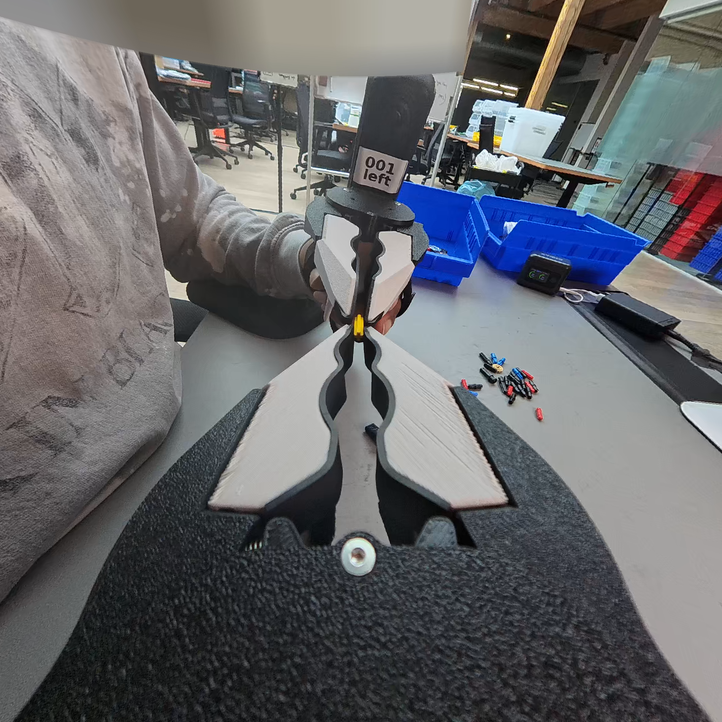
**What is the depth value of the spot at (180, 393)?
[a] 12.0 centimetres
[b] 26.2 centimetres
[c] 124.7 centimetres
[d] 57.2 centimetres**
b

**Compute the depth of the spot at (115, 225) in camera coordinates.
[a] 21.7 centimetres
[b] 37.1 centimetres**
a

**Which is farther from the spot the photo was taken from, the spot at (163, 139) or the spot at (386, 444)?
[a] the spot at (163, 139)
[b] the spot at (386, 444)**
a

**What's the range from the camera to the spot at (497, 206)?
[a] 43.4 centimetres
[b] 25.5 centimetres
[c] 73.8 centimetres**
c

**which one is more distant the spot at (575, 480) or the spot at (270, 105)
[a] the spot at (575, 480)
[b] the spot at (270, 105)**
b

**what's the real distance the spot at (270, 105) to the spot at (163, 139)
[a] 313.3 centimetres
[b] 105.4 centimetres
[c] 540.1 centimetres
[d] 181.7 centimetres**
c

